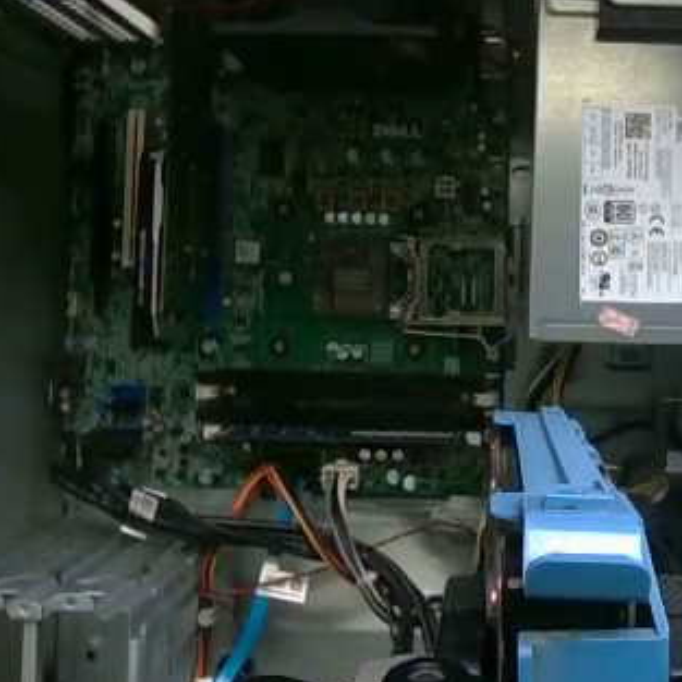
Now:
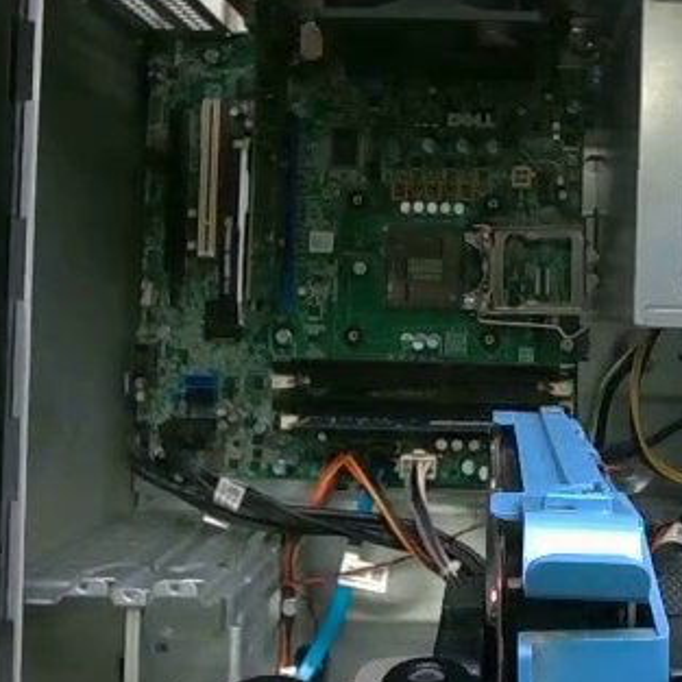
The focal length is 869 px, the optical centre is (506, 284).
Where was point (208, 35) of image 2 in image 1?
[134, 46]
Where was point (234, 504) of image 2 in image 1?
[148, 515]
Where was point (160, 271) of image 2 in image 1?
[86, 281]
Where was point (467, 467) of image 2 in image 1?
[391, 477]
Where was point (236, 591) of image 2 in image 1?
[137, 604]
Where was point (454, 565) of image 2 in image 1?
[370, 576]
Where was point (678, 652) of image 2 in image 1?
on the gripper
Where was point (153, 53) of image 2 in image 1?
[80, 64]
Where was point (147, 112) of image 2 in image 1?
[73, 122]
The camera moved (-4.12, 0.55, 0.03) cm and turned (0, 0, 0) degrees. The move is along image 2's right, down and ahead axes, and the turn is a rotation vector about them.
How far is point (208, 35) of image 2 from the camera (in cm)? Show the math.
Same point in image 1: (134, 46)
Lens distortion: small
With the camera's turn undone = (134, 46) rotated by (0, 0, 0) degrees = (134, 46)
Shift in x = 134 − 208 = -74 px
Pixels from centre = 134 − 506 = -372 px
Depth = (focal length × move right − pixels from centre × move ahead) / shift = (869 × (-4.12) − (-372) × 0.03) / (-74) = (-3580.28 − (-11.16)) / (-74) = -3569.12 / (-74) = 48.2 cm
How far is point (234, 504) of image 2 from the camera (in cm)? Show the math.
Same point in image 1: (148, 515)
Lens distortion: small
With the camera's turn undone = (148, 515) rotated by (0, 0, 0) degrees = (148, 515)
Shift in x = 148 − 234 = -86 px
Pixels from centre = 148 − 506 = -358 px
Depth = (focal length × move right − pixels from centre × move ahead) / shift = (869 × (-4.12) − (-358) × 0.03) / (-86) = (-3580.28 − (-10.74)) / (-86) = -3569.54 / (-86) = 41.5 cm
